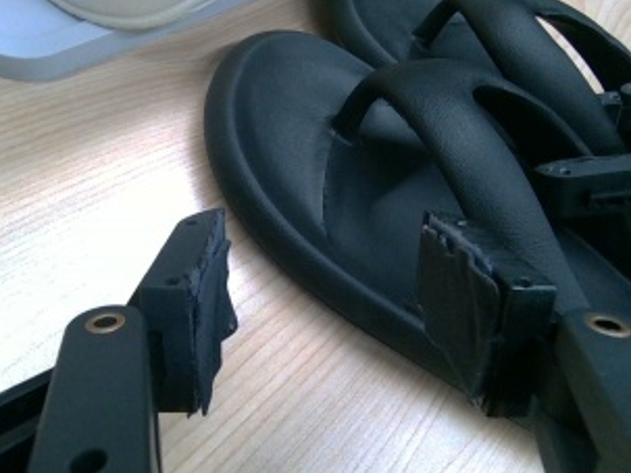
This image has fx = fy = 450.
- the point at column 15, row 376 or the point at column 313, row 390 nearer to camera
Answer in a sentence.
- For the point at column 15, row 376 versus the point at column 313, row 390, closer to the camera is the point at column 15, row 376.
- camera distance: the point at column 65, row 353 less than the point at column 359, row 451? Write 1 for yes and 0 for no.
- 1
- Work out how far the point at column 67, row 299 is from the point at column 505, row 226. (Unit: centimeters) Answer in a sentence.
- The point at column 67, row 299 and the point at column 505, row 226 are 14.3 centimetres apart.
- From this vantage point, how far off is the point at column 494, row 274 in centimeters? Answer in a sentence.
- The distance from the camera to the point at column 494, row 274 comes out to 8.0 centimetres.
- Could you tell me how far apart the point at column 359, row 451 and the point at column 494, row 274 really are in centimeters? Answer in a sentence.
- The distance of the point at column 359, row 451 from the point at column 494, row 274 is about 10.9 centimetres.
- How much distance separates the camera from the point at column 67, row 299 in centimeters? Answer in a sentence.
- The distance between the lens and the point at column 67, row 299 is 13.7 centimetres.
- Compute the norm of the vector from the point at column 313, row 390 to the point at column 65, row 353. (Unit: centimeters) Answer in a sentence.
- The straight-line distance between the point at column 313, row 390 and the point at column 65, row 353 is 11.3 centimetres.
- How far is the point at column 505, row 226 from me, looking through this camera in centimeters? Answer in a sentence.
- Looking through the camera, the point at column 505, row 226 is about 15.3 centimetres away.
